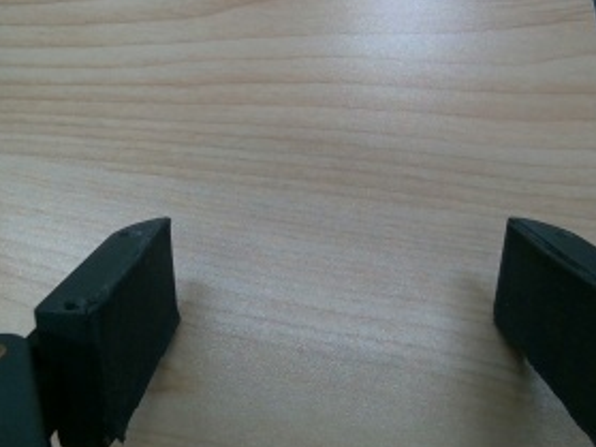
1. distance camera the spot at pixel <148, 285>
About 7.9 cm.
2. Tell me how far into the scene the spot at pixel <456, 167> sits, measured from the camera.
About 12.4 cm.
3. Can you tell how far the spot at pixel <60, 180> is from the camera?
About 12.3 cm.
4. How much distance separates the camera from the spot at pixel <169, 9>?
About 15.5 cm.
5. Between the spot at pixel <283, 289> and the spot at pixel <579, 251>, which is at greater depth?
The spot at pixel <283, 289>.
